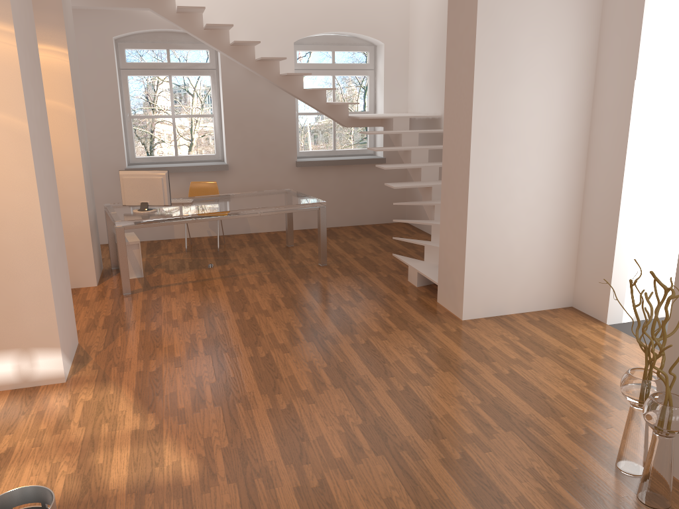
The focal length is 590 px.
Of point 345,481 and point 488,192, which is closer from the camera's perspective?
point 345,481

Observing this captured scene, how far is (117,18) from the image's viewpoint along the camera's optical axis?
7264 millimetres

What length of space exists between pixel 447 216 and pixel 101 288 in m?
3.58

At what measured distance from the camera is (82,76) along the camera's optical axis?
7.32 meters

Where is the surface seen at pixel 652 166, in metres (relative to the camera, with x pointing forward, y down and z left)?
(4.72, -0.71, -2.52)

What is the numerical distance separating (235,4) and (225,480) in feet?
21.0

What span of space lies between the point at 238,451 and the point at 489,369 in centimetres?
190

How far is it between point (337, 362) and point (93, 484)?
1.86 meters

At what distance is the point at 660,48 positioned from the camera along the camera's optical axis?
446 centimetres

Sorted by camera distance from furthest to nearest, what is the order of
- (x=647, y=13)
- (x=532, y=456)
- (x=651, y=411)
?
(x=647, y=13) → (x=532, y=456) → (x=651, y=411)

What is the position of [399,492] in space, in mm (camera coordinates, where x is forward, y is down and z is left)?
(2908, 1179, -297)

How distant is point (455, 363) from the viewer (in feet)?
14.1

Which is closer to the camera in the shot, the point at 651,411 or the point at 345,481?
the point at 651,411

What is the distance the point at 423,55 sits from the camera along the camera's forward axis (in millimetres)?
7978

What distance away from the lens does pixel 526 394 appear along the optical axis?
3841 mm

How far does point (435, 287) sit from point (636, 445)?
3.10 m

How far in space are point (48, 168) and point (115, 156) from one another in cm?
372

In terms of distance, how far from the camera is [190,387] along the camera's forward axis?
398 centimetres

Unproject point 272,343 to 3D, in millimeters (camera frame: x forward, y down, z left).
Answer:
(4671, 708, 529)

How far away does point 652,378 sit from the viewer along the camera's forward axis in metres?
3.00

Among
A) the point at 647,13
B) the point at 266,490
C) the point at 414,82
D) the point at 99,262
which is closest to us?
the point at 266,490

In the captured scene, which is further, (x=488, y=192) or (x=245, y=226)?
(x=245, y=226)

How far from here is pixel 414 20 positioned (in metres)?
8.15
